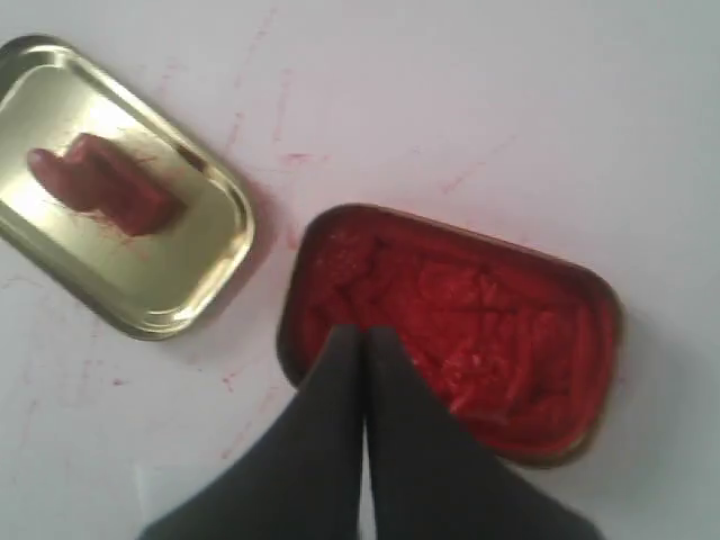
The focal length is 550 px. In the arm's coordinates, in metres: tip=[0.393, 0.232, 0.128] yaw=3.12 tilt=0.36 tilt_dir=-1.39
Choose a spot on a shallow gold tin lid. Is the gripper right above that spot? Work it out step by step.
Shallow gold tin lid: at (151, 284)
Going straight down, the gripper lands at: (371, 321)
Error right in the picture ≈ -0.099 m
Error up in the picture ≈ 0.012 m
Picture right, in the arm's axes = (cos(yaw), sin(yaw)) = (cos(3.12), sin(3.12)) = (-1.000, 0.022)
Picture up, in the arm's axes = (-sin(yaw), cos(yaw)) = (-0.022, -1.000)
Move = error right * picture right + error up * picture up = -0.099 * (-1.000, 0.022) + 0.012 * (-0.022, -1.000) = (0.099, -0.014) m
New position = tip + move = (0.393, 0.232) + (0.099, -0.014) = (0.492, 0.218) m
Distance to move = sqrt(0.099^2 + (-0.014)^2) = 0.100 m
Lined up (within 0.02 m)? 0.100 >= 0.02, so no
